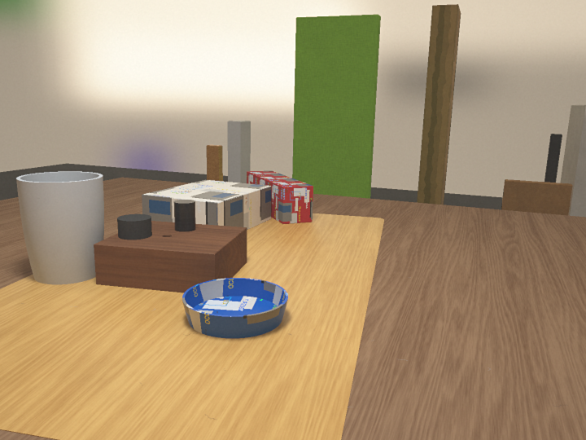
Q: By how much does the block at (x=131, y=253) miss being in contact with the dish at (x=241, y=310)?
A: ~10 millimetres
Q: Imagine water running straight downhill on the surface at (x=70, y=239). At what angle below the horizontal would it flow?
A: ~86°
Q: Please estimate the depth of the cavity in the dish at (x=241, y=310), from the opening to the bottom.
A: ~15 millimetres
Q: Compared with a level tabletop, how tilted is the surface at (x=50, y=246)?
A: ~85°
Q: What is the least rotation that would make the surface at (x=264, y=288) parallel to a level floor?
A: ~78°
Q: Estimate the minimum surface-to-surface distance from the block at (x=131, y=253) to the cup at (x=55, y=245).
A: ~7 millimetres
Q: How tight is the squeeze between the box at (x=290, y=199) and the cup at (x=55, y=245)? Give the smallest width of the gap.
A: ~271 millimetres
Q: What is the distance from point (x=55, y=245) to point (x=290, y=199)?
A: ~339 millimetres
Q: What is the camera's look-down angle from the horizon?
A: ~13°
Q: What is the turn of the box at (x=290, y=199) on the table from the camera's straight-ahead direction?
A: ~23°
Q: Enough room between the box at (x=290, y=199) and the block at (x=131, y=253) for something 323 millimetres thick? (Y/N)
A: N
